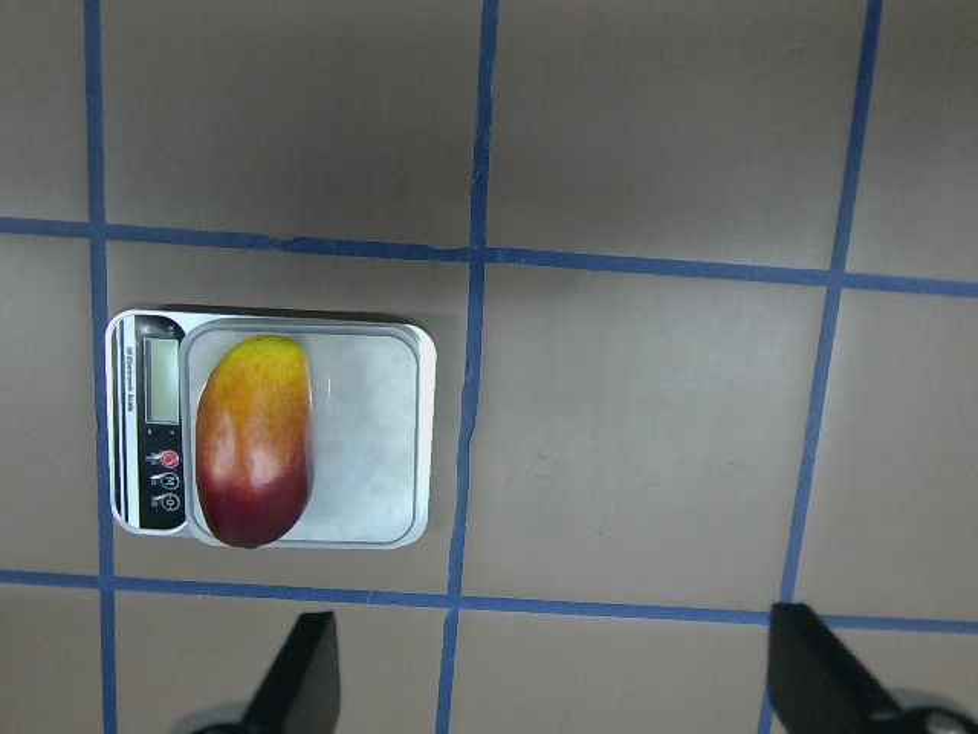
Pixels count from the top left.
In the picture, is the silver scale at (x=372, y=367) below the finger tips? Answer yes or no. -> No.
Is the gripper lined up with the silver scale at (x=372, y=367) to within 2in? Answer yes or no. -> No.
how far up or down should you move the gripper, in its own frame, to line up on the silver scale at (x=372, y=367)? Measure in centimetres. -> It's 2.8cm up.
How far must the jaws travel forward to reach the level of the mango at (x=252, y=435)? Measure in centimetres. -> Still 22.5cm.
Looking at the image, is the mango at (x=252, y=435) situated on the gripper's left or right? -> Left for the mango at (x=252, y=435).
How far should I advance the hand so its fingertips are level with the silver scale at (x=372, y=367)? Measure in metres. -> It's 0.276m.
